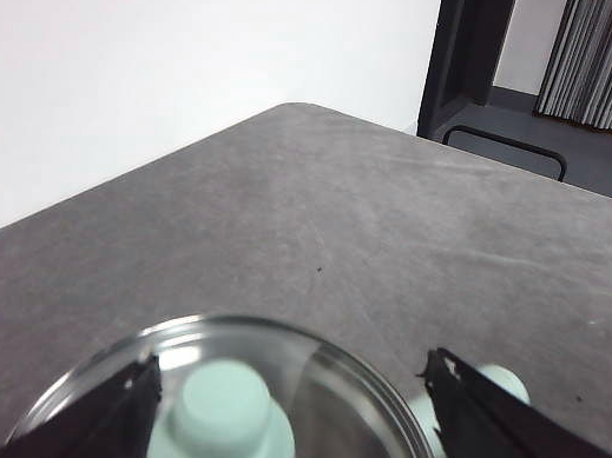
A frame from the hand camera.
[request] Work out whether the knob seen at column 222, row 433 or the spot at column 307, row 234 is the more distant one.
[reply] spot at column 307, row 234
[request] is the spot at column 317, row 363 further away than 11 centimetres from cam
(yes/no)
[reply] Yes.
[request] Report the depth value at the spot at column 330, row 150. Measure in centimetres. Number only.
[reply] 77.0
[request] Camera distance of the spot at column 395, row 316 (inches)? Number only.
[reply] 19.2
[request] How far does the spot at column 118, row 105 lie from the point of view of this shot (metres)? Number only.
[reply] 0.622
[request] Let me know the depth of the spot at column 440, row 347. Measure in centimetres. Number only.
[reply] 46.0
